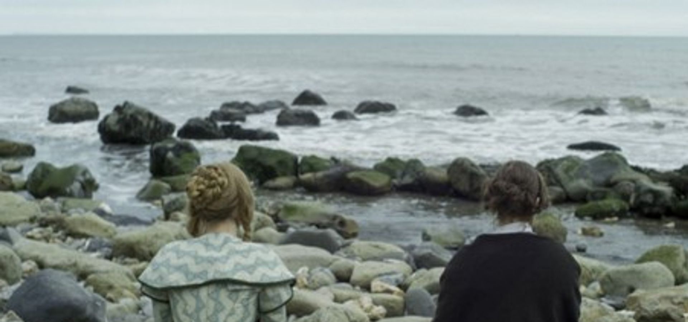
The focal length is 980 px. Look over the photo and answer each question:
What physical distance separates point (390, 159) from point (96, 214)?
28.1ft

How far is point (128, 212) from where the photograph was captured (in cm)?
1880

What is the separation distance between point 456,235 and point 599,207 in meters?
4.18

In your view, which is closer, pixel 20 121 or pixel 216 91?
pixel 20 121

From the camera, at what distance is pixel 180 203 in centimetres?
1733

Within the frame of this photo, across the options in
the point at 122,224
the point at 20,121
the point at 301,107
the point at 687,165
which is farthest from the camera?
the point at 301,107

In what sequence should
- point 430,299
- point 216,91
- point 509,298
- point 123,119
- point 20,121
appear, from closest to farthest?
point 509,298, point 430,299, point 123,119, point 20,121, point 216,91

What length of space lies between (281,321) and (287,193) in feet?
56.2

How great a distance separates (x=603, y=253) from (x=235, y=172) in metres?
12.2

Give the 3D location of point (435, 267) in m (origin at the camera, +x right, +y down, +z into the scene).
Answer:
(1.14, 1.33, 12.22)

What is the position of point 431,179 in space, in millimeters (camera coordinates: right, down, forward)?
(1896, 399, 21234)

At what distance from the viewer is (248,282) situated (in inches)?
166

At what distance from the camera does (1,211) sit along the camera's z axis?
1568 centimetres

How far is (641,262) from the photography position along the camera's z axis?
41.2 feet

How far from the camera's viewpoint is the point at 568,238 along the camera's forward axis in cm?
1636

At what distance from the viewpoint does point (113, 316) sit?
8.77 metres

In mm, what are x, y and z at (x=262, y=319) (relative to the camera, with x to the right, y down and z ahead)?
(-362, 702, 4355)

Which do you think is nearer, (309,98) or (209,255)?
(209,255)

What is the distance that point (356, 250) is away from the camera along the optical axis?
43.9 ft

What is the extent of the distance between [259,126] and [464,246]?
31802 millimetres

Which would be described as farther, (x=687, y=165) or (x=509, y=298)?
(x=687, y=165)

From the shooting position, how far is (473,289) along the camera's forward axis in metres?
4.31

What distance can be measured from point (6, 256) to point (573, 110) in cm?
3677
